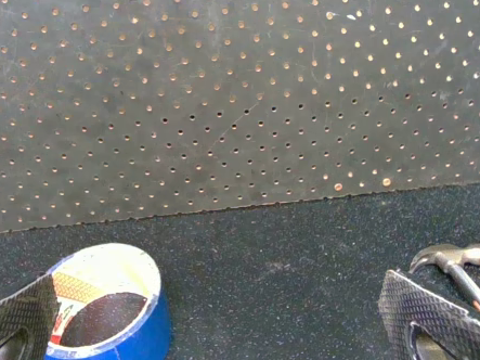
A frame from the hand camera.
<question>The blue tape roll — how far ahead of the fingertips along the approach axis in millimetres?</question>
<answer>64</answer>
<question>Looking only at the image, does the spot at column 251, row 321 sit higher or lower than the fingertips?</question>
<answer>lower</answer>
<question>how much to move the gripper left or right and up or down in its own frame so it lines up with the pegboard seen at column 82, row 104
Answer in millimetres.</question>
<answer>left: 130; down: 29</answer>
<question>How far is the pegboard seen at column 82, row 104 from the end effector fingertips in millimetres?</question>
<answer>273</answer>
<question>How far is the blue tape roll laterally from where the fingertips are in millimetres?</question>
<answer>left: 49</answer>
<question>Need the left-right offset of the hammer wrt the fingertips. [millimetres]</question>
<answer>right: 177</answer>
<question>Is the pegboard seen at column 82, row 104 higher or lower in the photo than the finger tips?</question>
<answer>higher</answer>
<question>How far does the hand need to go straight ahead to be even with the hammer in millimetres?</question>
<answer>140</answer>
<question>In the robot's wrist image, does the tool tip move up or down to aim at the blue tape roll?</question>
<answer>down</answer>
